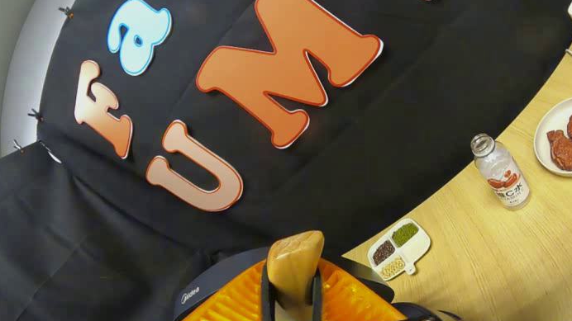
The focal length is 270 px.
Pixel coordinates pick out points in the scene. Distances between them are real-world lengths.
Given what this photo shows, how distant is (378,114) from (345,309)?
54.9 cm

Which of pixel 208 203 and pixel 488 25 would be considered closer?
pixel 488 25

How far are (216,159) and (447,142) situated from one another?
612mm

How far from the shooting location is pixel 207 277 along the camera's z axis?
0.209 m

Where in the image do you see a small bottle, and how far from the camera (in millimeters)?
[500,171], 317 millimeters

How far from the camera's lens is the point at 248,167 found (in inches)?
27.83

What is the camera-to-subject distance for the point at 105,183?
0.859 metres

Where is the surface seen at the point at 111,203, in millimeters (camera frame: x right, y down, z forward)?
(-694, 208, 876)

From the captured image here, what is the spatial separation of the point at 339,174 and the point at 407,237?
25.7 cm

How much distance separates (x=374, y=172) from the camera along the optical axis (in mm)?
644

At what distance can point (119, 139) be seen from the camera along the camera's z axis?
2.451ft

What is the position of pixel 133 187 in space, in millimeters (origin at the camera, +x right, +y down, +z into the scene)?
(-565, 125, 864)

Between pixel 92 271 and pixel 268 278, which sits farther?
pixel 92 271

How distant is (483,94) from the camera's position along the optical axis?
486 mm

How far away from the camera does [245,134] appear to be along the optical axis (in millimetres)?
655

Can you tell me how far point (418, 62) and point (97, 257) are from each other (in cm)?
113.0

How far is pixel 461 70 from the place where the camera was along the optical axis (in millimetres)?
473

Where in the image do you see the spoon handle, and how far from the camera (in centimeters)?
[293,272], 11.5 centimeters
